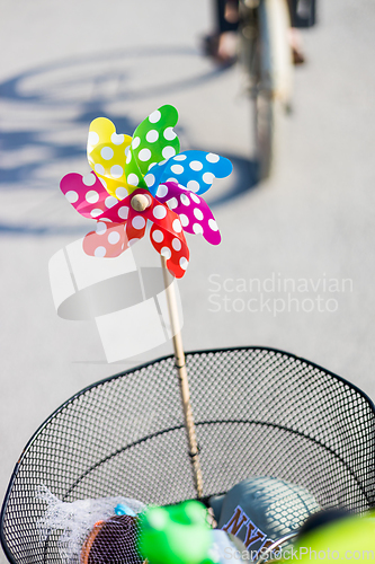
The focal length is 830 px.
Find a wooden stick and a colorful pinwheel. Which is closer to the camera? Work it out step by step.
Wooden stick: at (181, 378), depth ≈ 114.9 cm
Colorful pinwheel: at (144, 188), depth ≈ 103.7 cm
Comparison: 103.7 < 114.9
Closer to the camera: colorful pinwheel
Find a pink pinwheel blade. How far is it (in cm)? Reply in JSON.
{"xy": [190, 211], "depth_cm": 103.6}
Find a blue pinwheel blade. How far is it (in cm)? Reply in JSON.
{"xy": [190, 170], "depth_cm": 102.9}
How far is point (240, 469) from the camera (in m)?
1.264
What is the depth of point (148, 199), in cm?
101.2
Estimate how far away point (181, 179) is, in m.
1.037
